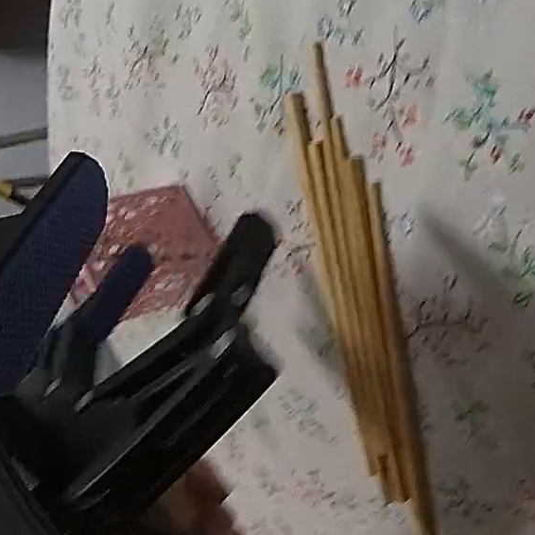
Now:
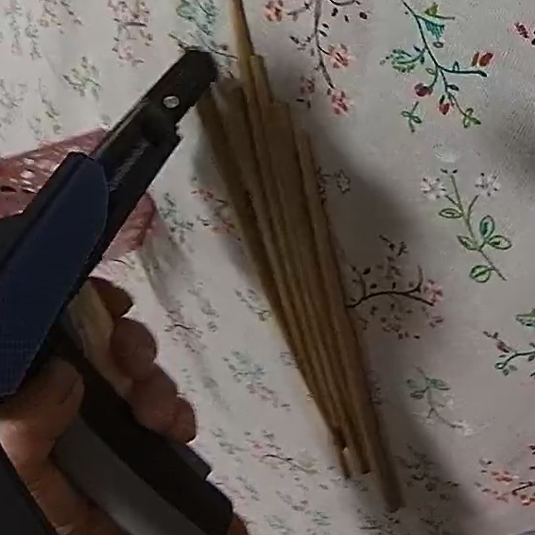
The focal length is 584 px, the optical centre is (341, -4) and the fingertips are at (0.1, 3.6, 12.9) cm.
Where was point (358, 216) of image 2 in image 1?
[418, 254]
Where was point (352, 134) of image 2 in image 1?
[416, 182]
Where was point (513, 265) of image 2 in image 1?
out of view
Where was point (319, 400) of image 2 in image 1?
[366, 431]
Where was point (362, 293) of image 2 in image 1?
[417, 324]
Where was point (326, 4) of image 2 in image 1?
[399, 72]
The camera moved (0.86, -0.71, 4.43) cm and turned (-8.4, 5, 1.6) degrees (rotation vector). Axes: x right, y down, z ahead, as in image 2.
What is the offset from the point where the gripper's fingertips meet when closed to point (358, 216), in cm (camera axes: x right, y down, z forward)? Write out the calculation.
Same point in image 1: (418, 254)
Lens distortion: too large to triangulate
Estimated depth ≈ 21.7 cm
Right of the camera ≈ 0.7 cm
Down from the camera ≈ 8.6 cm
Offset = (right, down, depth) − fingertips = (0.7, 8.6, 21.7) − (0.1, 3.6, 12.9) = (0.6, 5.0, 8.8) cm
Between the fingers? no
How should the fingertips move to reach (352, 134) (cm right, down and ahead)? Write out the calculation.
Same point in image 1: (416, 182)
Lens distortion: too large to triangulate
Estimated depth ≈ 21.3 cm
Right of the camera = (x − centre x) × depth / focal length = (352 − 341) × 21.3 / 584 = 0.4 cm
Down from the camera = (y − centre y) × depth / focal length = (134 − (-4)) × 21.3 / 584 = 5.0 cm
Offset = (right, down, depth) − fingertips = (0.4, 5.0, 21.3) − (0.1, 3.6, 12.9) = (0.3, 1.4, 8.4) cm
Between the fingers? no
